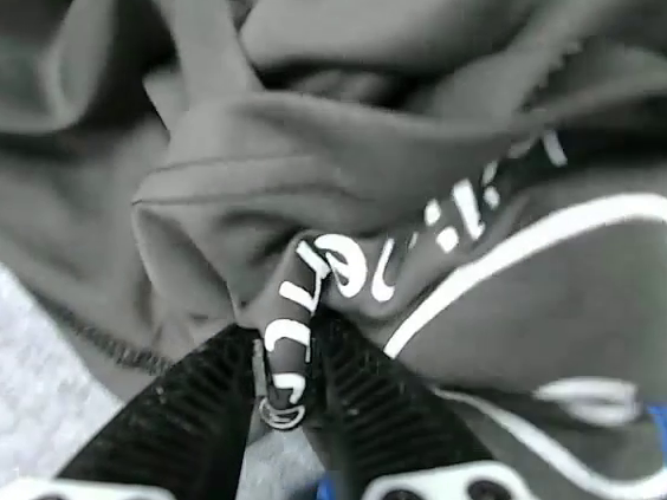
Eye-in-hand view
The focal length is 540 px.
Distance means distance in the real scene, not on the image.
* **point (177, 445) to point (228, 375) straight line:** 2 cm
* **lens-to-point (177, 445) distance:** 9 cm
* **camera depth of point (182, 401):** 10 cm
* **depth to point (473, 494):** 8 cm
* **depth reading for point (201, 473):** 8 cm
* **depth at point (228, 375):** 10 cm
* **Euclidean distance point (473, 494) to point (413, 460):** 1 cm
